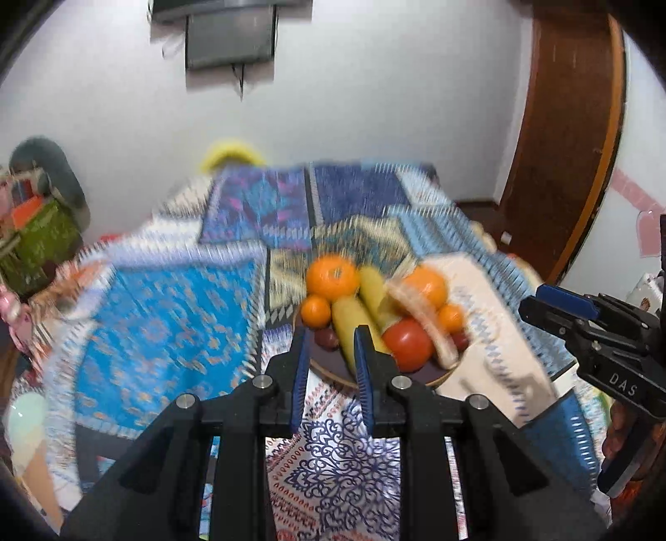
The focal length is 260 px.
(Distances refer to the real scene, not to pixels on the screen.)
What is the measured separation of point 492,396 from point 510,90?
86.57 inches

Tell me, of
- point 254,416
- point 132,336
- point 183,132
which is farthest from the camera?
point 183,132

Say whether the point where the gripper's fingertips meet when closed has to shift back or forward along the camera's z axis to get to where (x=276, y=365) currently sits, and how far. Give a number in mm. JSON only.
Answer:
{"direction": "back", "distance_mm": 37}

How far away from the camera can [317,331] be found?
10.32 inches

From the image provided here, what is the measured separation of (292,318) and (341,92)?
1.214 m

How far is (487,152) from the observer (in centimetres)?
158.8

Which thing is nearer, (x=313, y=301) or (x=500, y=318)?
(x=313, y=301)

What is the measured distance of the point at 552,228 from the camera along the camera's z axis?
136.9cm

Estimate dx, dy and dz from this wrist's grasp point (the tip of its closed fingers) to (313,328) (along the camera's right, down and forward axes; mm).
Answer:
(-22, 29, 135)

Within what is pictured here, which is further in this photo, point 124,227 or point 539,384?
point 124,227

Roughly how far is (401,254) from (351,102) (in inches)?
42.71

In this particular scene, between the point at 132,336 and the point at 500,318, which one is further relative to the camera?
the point at 500,318

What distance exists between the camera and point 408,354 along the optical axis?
20.8 centimetres

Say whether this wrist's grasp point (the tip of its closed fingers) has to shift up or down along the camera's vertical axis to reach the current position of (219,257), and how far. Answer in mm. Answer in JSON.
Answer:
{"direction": "up", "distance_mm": 51}

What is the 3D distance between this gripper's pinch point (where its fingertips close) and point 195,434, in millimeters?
86

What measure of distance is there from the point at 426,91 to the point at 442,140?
0.363 meters

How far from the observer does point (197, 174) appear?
3.520ft

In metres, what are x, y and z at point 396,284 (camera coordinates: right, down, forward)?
(0.060, 0.016, 0.244)

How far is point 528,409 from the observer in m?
0.191

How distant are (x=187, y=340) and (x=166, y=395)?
67 millimetres

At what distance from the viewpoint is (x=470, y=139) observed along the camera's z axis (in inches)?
57.65

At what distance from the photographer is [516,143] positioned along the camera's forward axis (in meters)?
1.502

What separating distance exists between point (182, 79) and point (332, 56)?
0.709 m

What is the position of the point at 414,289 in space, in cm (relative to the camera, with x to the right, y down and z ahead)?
(8.3, 2.2, 25.7)

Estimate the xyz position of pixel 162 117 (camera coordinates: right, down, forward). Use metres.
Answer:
(-0.789, -0.695, 0.823)

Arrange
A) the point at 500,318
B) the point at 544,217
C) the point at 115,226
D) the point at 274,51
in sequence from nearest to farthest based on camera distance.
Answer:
the point at 500,318 < the point at 274,51 < the point at 115,226 < the point at 544,217

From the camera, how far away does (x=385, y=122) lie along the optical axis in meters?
1.237
